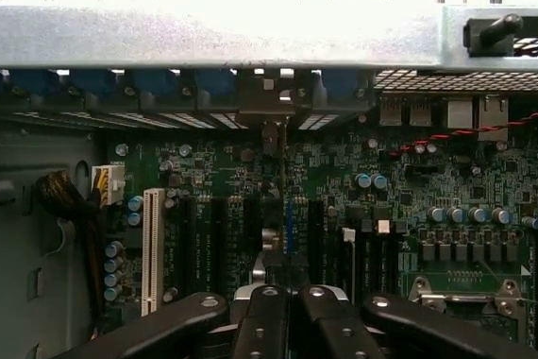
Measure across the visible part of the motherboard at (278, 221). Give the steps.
True size ≈ 27.4 cm
Endpoints: (108, 212), (535, 236)
Apparent size = √((535 − 108)² + (236 − 212)²) = 428 px
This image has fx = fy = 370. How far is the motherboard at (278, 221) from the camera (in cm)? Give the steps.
Distance = focal length × true size ÷ apparent size = 370 × 27.4 ÷ 428 = 23.7 cm
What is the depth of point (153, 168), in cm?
24.1
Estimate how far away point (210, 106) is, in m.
0.132
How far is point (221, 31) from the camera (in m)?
0.090
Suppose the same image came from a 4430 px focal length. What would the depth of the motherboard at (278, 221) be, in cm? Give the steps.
Distance = focal length × true size ÷ apparent size = 4430 × 27.4 ÷ 428 = 283.6 cm
